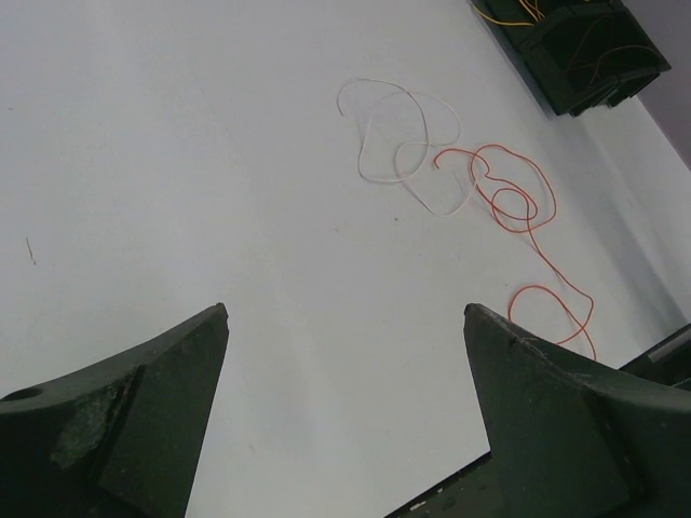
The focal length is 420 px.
Measured in 3D, the distance from pixel (577, 316) to pixel (120, 432) is 508 millimeters.
Measured in 3D, the distance from pixel (652, 99) to pixel (79, 176) is 859 millimeters.
Measured in 3D, the distance from pixel (272, 24) to pixel (650, 488) is 571 millimeters.
Between pixel (79, 176) and pixel (650, 488), the object deeper in the scene is pixel (79, 176).
Of the pair pixel (652, 99) and pixel (120, 432), the one farther out is pixel (652, 99).
